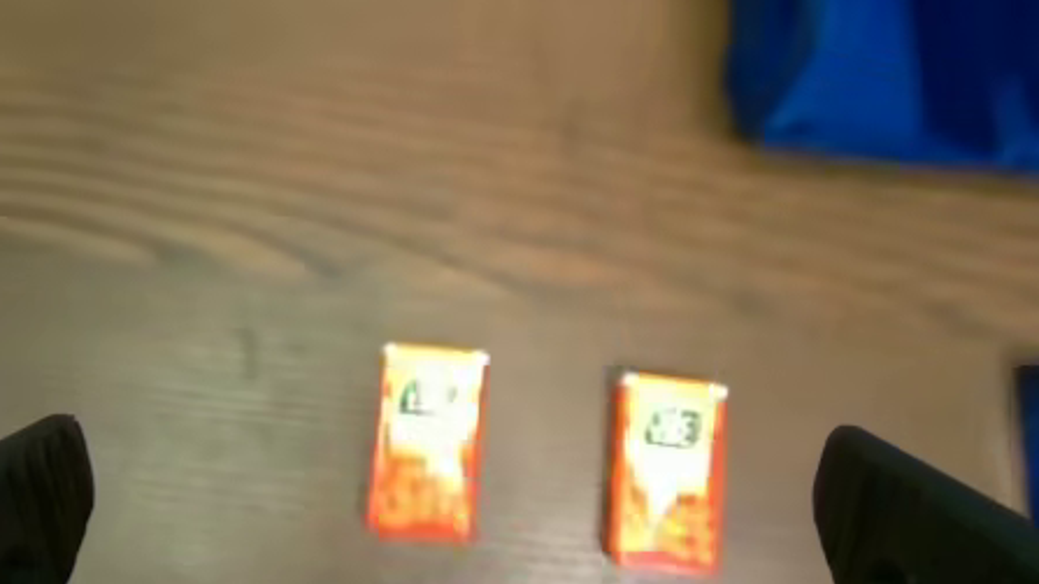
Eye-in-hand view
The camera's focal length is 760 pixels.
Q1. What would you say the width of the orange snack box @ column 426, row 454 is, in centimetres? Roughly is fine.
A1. 3

